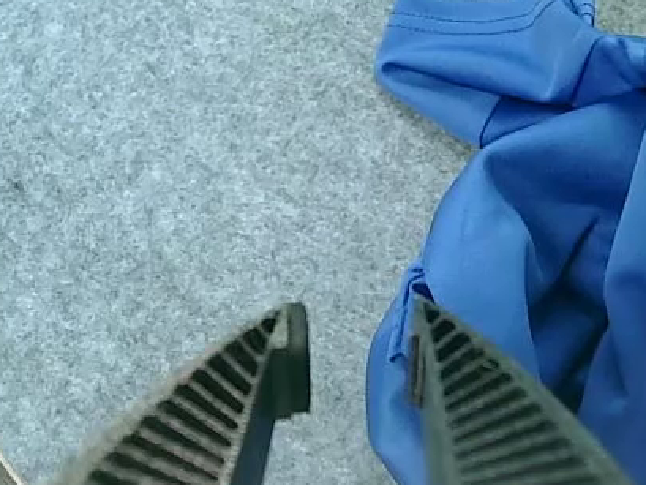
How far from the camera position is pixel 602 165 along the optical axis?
22.4 cm

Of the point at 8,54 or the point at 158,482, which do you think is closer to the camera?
the point at 158,482

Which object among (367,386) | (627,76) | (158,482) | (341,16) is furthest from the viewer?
(341,16)

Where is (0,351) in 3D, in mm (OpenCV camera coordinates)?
(-136, 46, 313)

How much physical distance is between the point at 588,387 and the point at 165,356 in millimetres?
167

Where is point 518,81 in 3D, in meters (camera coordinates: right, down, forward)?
(0.070, -0.057, 0.248)

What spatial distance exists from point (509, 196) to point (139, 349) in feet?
0.543

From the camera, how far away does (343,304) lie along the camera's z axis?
0.963 ft

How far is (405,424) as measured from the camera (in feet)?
0.835

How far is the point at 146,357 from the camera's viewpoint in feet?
0.991

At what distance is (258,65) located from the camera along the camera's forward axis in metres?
0.322

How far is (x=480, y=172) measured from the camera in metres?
0.225

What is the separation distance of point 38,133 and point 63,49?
43 millimetres

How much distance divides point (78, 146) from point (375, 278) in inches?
5.87

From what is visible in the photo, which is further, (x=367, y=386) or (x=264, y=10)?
(x=264, y=10)

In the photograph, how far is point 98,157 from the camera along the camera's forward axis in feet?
1.068

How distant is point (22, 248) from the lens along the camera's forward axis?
1.054 ft

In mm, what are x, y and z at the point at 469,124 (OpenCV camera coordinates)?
(59, -47, 280)

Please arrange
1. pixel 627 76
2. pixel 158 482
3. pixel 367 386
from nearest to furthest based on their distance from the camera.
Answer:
pixel 158 482 → pixel 627 76 → pixel 367 386

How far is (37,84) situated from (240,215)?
0.120m

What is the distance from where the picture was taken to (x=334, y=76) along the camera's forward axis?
0.315 metres

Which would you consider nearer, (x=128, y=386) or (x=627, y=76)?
(x=627, y=76)

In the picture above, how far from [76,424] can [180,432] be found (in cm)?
22.3
